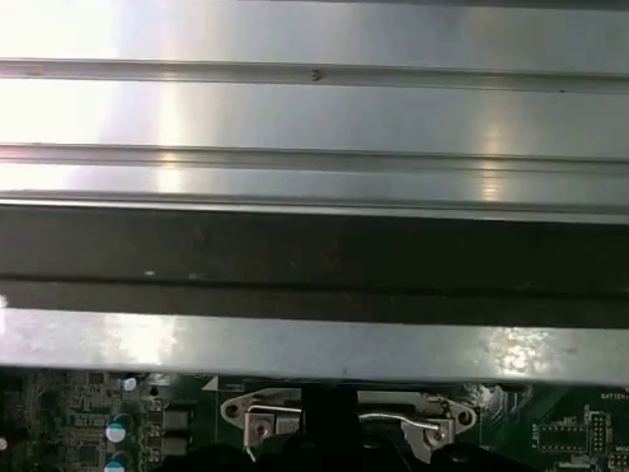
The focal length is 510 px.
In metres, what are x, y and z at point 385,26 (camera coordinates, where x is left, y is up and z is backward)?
(-0.033, 0.098, -0.233)

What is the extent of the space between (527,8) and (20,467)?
299mm

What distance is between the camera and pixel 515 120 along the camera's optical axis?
9.43 inches

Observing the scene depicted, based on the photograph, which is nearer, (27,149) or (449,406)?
(449,406)

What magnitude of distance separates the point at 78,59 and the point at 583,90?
24.0 centimetres

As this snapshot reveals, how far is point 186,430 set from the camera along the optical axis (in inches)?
8.03

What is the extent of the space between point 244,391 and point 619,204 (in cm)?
19.2

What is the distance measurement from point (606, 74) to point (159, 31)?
21.2 centimetres

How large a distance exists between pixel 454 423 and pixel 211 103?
0.572 ft

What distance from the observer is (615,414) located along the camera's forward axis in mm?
210

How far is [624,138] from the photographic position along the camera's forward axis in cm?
24.1

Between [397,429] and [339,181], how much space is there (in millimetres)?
110

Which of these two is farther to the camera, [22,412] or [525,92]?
[525,92]

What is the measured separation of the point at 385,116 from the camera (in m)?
0.24

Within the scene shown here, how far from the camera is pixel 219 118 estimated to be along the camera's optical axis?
235 mm

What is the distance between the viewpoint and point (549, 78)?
239mm

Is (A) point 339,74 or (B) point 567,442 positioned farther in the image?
(A) point 339,74

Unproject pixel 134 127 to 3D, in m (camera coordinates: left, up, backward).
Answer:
(0.085, 0.051, -0.233)

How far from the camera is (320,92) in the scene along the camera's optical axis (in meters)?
0.24

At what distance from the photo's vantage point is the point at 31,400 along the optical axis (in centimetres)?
20.2

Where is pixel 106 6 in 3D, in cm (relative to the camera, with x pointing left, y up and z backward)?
(9.8, 10.8, -22.9)
